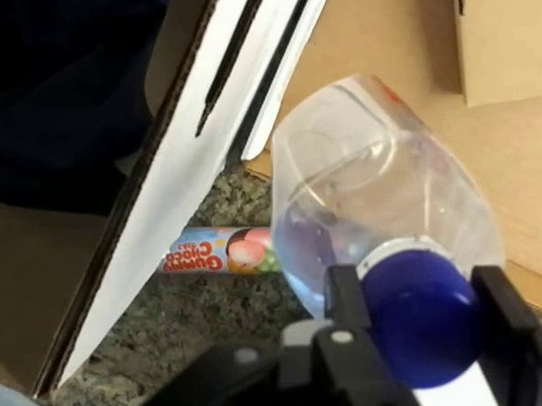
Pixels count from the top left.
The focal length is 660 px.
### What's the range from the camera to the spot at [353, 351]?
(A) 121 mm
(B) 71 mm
(A)

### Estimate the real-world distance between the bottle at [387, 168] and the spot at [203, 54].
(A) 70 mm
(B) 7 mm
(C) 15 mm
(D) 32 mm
(A)

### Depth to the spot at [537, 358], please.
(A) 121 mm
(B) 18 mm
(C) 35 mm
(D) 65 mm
(A)

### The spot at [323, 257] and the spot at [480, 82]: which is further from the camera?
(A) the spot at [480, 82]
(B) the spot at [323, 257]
(A)

